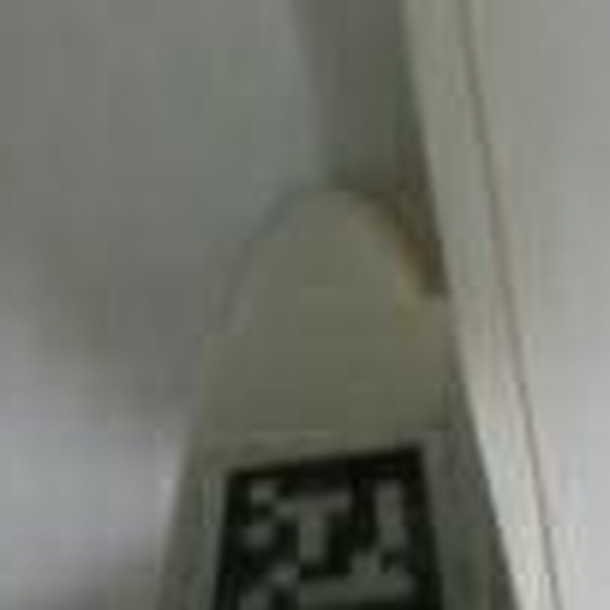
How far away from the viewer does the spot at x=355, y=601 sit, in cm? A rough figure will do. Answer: 8 centimetres.
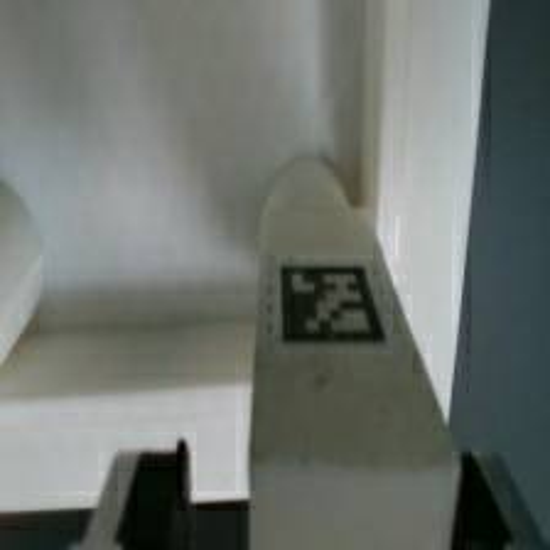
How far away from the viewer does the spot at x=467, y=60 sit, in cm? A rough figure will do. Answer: 10 centimetres.
